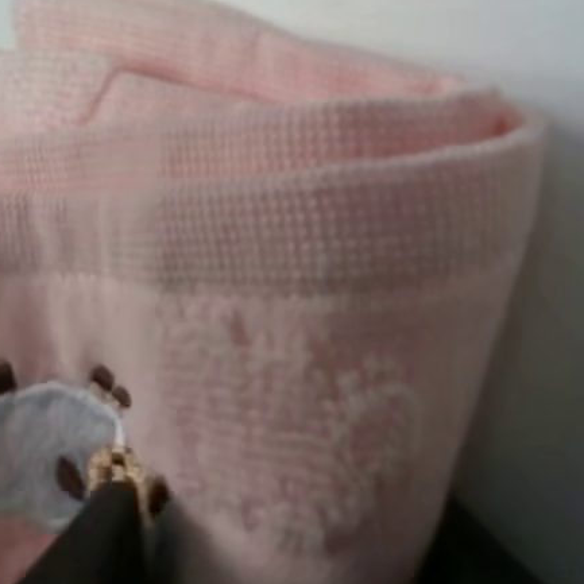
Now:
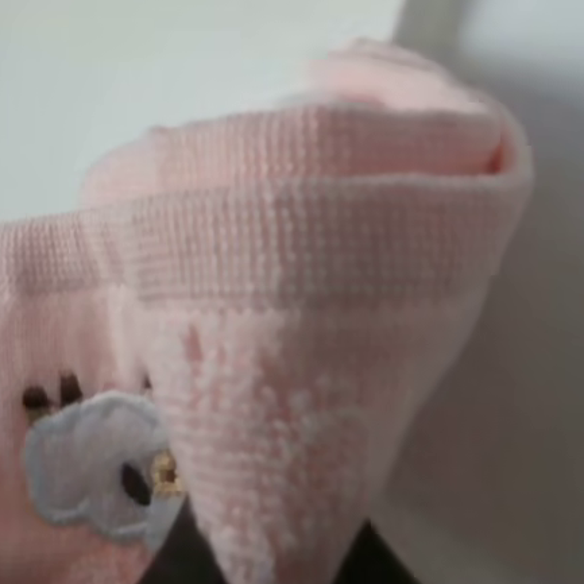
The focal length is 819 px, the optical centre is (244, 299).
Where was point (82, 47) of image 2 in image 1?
out of view
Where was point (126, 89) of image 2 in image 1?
out of view
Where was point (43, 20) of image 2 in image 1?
out of view
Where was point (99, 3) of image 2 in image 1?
out of view
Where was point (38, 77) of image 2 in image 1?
out of view
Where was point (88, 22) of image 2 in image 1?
out of view
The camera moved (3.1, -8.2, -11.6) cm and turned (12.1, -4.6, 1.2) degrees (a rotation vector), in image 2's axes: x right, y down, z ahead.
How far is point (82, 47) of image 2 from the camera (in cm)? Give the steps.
In image 1: out of view, so can't triangulate
Depth by eye ~ 29.5 cm
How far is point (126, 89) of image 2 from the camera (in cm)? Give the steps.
In image 1: out of view, so can't triangulate
Depth by eye ~ 27.5 cm
